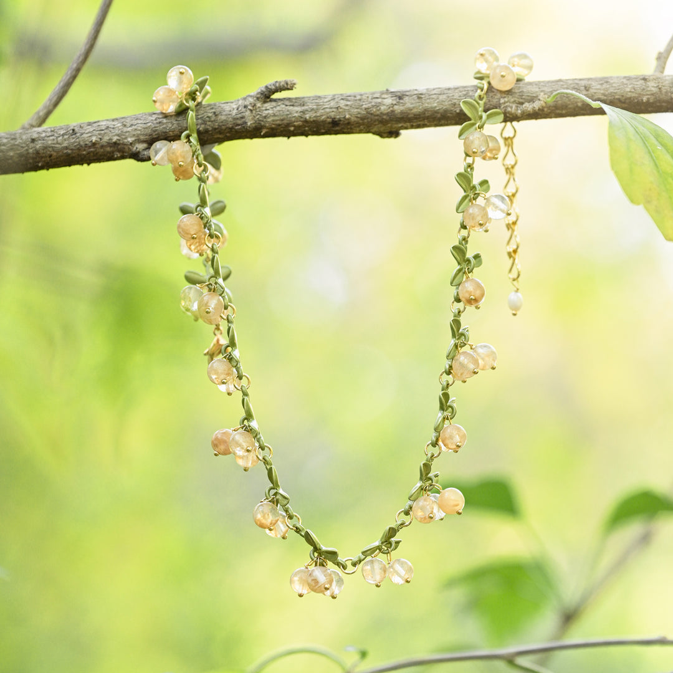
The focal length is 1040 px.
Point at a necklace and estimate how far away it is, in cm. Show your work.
Position in the image: (457, 354)
Endpoints: (336, 597), (477, 52)
Apparent size = sqrt((477 - 336)**2 + (597 - 52)**2) = 563 px
Actual size ~ 17.6 cm
Depth = focal length * actual size / apparent size = 1040 * 17.6 / 563 = 32.5 cm
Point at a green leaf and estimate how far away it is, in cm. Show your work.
Position in the image: (505, 595)
Endpoints: (447, 587), (555, 589)
Apparent size = sqrt((555 - 447)**2 + (589 - 587)**2) = 108 px
Actual size ~ 4.5 cm
Depth = focal length * actual size / apparent size = 1040 * 4.5 / 108 = 43.3 cm
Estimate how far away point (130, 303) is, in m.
0.48
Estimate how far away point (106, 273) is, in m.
0.48
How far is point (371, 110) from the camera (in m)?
0.30
